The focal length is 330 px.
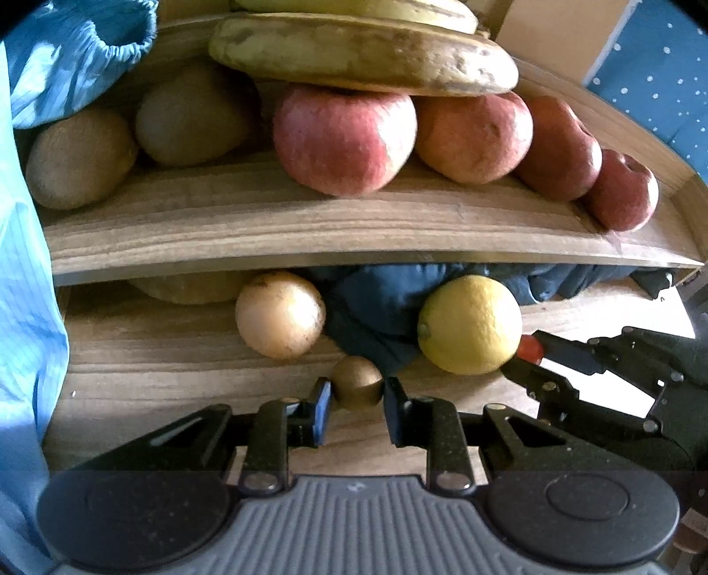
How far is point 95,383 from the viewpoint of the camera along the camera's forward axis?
0.14 metres

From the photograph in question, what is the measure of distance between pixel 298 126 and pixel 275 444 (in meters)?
0.10

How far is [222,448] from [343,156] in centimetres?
10.3

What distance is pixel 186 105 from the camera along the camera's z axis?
109mm

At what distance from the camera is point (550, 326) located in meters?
0.22

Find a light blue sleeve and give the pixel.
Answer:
(26, 310)

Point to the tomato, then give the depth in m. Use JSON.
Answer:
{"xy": [529, 348], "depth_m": 0.185}

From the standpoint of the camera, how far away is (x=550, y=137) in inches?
5.75

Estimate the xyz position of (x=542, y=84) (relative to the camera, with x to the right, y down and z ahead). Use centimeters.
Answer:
(12.7, -14.7, 15.8)

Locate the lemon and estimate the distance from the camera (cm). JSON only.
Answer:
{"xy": [469, 323], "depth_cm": 15.4}

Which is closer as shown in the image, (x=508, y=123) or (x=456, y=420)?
(x=456, y=420)

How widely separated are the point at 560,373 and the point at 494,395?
0.216 ft

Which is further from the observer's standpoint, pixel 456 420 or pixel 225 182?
pixel 225 182

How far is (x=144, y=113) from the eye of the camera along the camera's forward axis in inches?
4.20

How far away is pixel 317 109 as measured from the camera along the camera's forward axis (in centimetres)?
10.2

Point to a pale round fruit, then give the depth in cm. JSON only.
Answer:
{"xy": [279, 313], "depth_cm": 15.2}

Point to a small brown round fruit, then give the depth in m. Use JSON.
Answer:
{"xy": [356, 389], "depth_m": 0.136}

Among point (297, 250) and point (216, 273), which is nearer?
point (297, 250)

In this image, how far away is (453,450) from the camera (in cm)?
7.0

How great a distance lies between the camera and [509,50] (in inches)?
5.77

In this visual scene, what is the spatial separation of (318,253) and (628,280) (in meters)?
0.34

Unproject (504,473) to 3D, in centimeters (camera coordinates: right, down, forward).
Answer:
(3.2, 3.7, 5.8)
